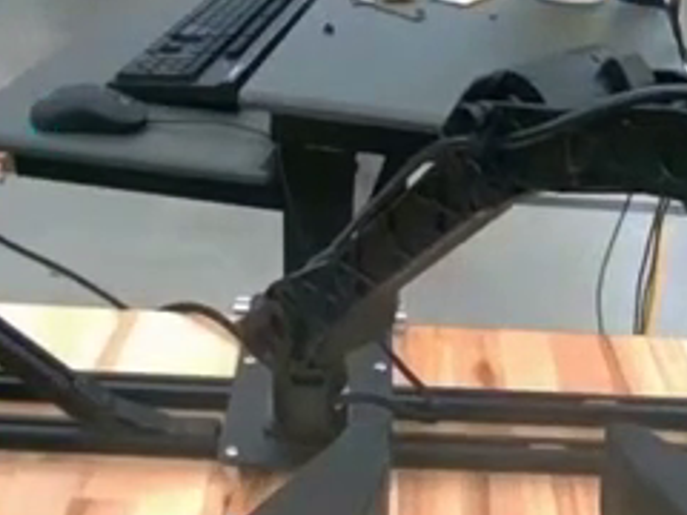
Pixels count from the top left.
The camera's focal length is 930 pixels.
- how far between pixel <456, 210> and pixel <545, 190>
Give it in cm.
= 7.9
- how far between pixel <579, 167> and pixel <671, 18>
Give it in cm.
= 94.6
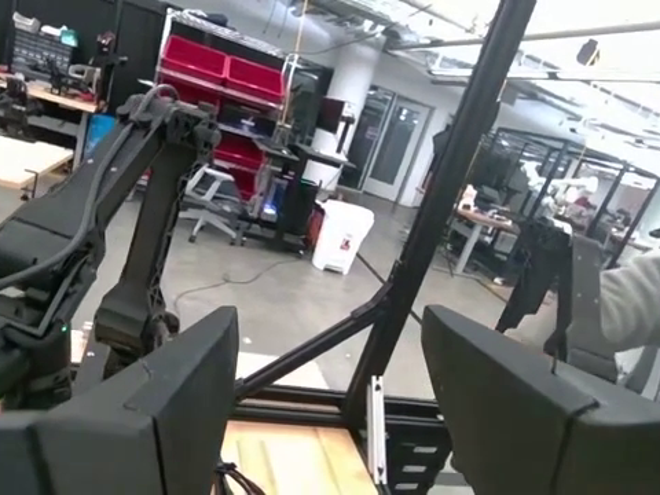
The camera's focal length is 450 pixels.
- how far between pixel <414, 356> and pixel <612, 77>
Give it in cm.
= 338.5
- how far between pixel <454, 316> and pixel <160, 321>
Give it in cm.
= 53.9
